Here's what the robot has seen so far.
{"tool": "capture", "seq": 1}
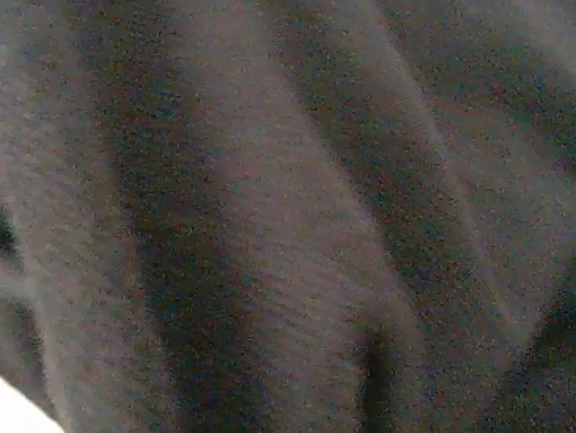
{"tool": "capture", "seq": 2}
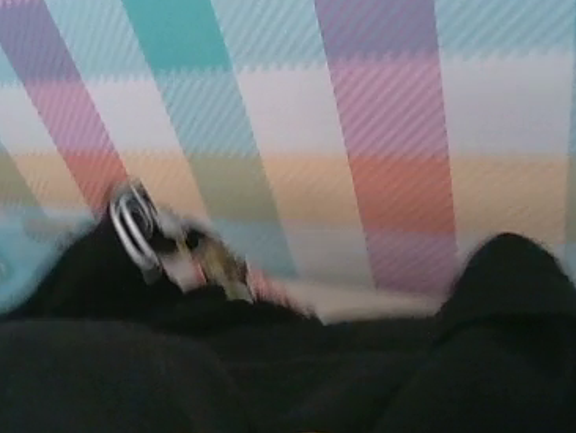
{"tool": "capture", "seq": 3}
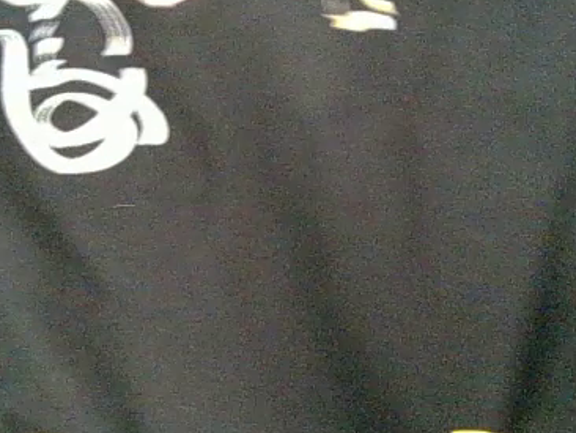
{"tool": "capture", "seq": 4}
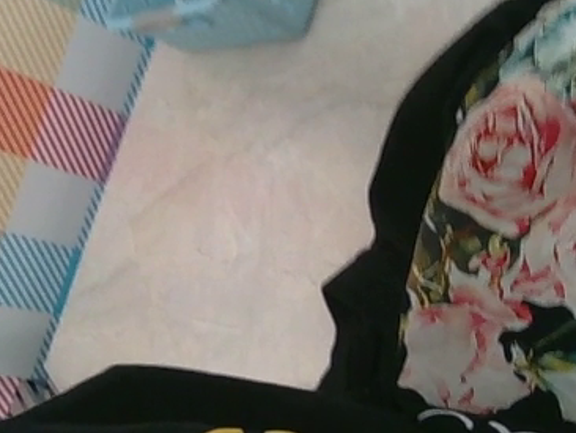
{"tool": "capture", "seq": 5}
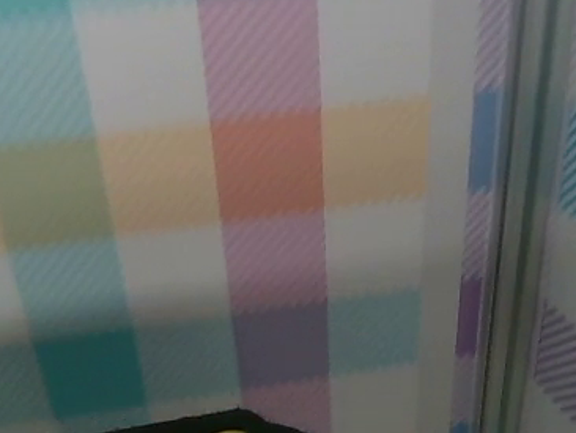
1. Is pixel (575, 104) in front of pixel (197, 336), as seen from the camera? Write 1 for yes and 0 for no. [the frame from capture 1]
0
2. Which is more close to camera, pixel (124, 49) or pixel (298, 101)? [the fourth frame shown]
Pixel (298, 101)
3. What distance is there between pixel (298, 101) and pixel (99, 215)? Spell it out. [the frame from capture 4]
Thirty-two centimetres
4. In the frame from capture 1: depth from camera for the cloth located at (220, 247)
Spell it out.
Six centimetres
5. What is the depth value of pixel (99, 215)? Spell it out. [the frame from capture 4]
Sixty-eight centimetres
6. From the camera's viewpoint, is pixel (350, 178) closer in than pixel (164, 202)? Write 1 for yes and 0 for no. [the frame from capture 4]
1
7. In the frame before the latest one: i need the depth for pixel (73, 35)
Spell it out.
Sixty-nine centimetres
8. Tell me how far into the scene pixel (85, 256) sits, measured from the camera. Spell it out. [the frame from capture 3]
Nineteen centimetres
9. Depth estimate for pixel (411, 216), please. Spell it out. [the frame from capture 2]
Fifty-seven centimetres
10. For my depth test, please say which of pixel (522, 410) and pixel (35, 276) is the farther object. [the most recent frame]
Pixel (522, 410)
